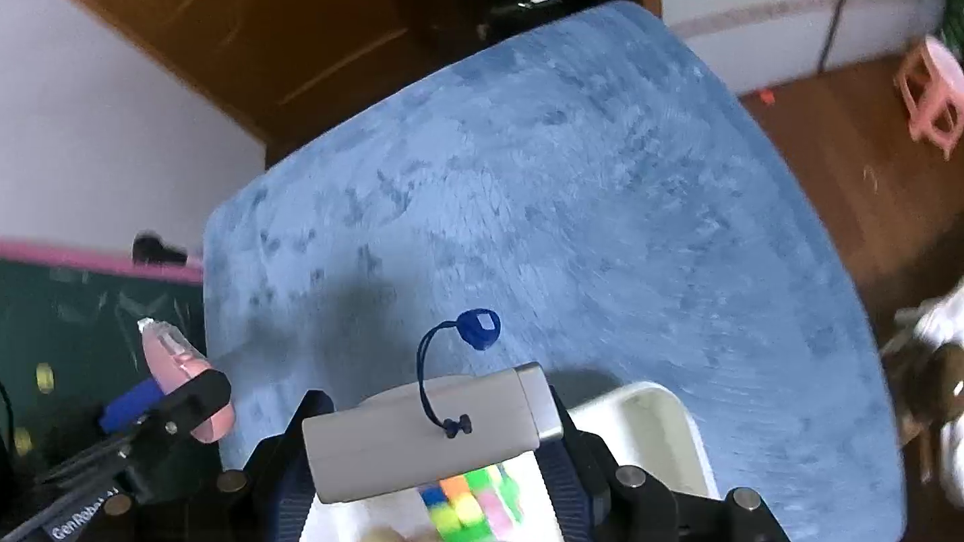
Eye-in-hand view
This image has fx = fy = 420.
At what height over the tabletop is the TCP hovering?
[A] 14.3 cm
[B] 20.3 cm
B

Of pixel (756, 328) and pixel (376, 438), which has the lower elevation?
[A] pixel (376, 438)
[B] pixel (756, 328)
B

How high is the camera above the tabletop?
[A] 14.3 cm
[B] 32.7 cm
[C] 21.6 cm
B

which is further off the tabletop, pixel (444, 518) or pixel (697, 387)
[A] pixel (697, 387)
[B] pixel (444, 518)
B

